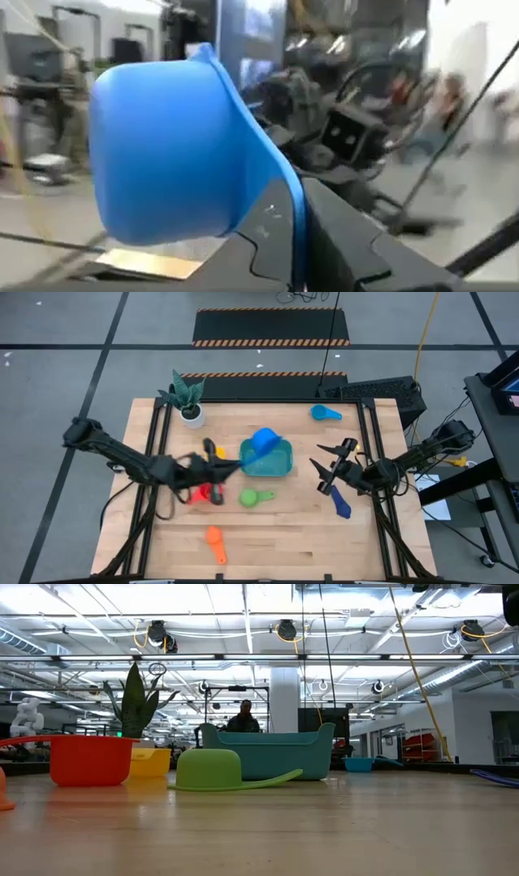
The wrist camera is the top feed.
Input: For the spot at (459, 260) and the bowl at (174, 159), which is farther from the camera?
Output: It's the spot at (459, 260).
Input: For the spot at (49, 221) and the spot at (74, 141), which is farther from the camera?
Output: It's the spot at (74, 141).
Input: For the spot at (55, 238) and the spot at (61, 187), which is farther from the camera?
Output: It's the spot at (61, 187).
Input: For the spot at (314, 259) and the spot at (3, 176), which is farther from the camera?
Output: It's the spot at (3, 176).
